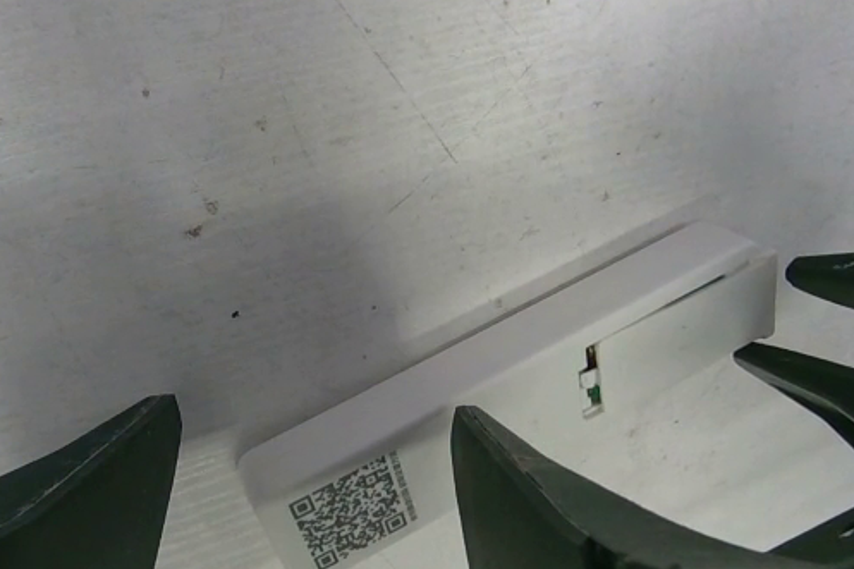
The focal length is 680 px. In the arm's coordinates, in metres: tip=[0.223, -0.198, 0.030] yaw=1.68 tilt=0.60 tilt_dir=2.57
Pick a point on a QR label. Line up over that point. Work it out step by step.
QR label: at (363, 507)
Where the gripper would land: (286, 381)
Gap right in the image ≈ 0.012 m
Gap up in the image ≈ -0.027 m
Image right, in the arm's axes = (cos(yaw), sin(yaw)) = (cos(1.68), sin(1.68)) = (-0.109, 0.994)
Image up, in the arm's axes = (-sin(yaw), cos(yaw)) = (-0.994, -0.109)
Move = gap right × image right + gap up × image up = 0.012 × (-0.109, 0.994) + (-0.027) × (-0.994, -0.109) = (0.026, 0.015) m
New position = tip + move = (0.223, -0.198) + (0.026, 0.015) = (0.249, -0.183) m
Distance to move = √(0.026² + 0.015²) = 0.030 m
Lined up to begin with (within 0.02 m)? 0.030 ≥ 0.02, so no
